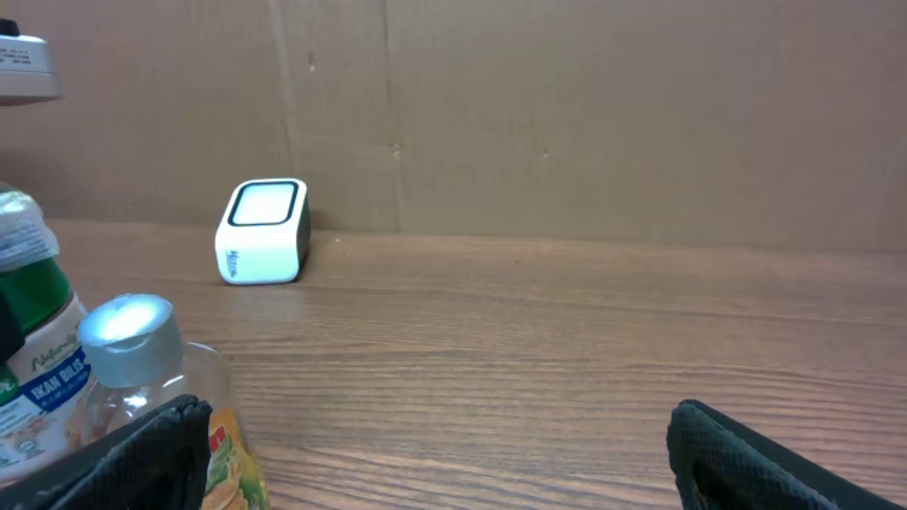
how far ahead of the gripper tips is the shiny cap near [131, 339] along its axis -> Roughly 7.1 cm.
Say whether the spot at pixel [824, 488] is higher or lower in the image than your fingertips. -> Lower.
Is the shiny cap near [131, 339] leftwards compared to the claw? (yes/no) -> yes
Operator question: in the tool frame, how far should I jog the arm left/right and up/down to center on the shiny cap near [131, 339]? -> Left: 12.1 cm and down: 3.0 cm.
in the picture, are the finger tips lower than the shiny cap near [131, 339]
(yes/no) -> Yes.
